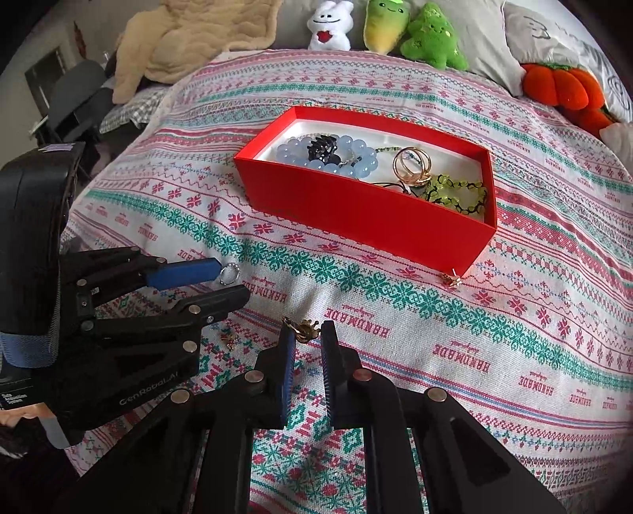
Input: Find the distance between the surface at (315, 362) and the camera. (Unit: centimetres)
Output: 14
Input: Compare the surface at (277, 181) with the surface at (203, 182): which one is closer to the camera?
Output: surface at (277, 181)
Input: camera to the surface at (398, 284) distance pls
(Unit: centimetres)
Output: 14
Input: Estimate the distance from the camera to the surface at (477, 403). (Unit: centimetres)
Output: 11
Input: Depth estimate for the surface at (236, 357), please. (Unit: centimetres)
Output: 14
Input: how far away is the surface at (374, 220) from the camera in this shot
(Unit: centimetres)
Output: 15
